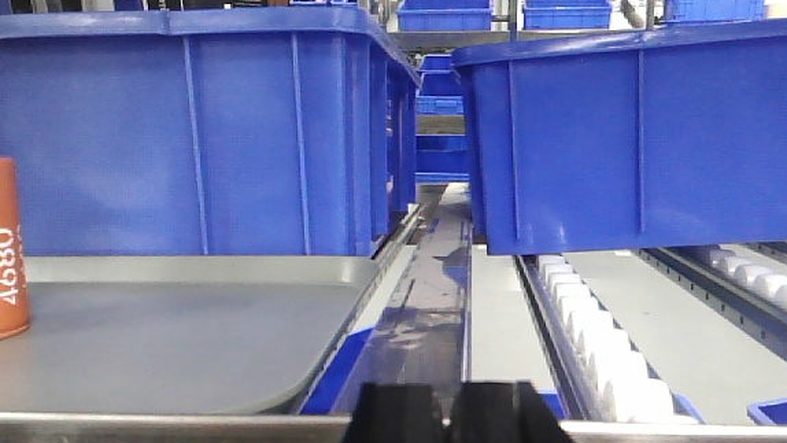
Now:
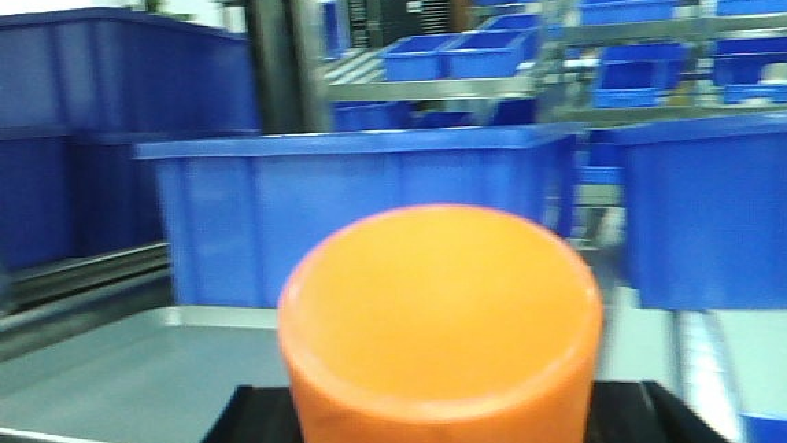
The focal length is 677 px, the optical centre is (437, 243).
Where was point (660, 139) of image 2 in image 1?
[509, 55]
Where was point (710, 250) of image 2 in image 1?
[564, 184]
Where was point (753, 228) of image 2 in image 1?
[606, 157]
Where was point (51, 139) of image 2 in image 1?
out of view
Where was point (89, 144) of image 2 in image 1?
out of view
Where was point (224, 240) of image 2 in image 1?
out of view
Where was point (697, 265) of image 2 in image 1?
[550, 201]
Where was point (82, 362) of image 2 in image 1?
out of view
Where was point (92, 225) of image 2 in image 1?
out of view
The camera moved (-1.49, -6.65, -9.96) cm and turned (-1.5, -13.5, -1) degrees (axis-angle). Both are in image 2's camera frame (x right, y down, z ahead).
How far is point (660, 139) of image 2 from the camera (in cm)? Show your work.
Match in image 1: (509, 55)
Lens distortion: small
With the camera's turn undone = (509, 55) rotated by (1.5, 13.5, 1) degrees = (683, 27)
Parallax in y = 27 - 139 = -112 px
Pixels from centre = 27 - 243 = -216 px
Depth = (focal length × move down - pixels from centre × move ahead) / parallax = (677 × (-6.65) - (-216) × (-9.96)) / (-112) = (-4502.05 - 2151.36) / (-112) = -6653.41 / (-112) = 59.4 cm
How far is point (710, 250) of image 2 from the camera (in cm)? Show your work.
Match in image 1: (564, 184)
Lens distortion: small
With the camera's turn undone = (564, 184) rotated by (1.5, 13.5, 1) degrees = (742, 165)
Parallax in y = 165 - 250 = -85 px
Pixels from centre = 165 - 243 = -78 px
Depth = (focal length × move down - pixels from centre × move ahead) / parallax = (677 × (-6.65) - (-78) × (-9.96)) / (-85) = (-4502.05 - 776.88) / (-85) = -5278.93 / (-85) = 62.1 cm
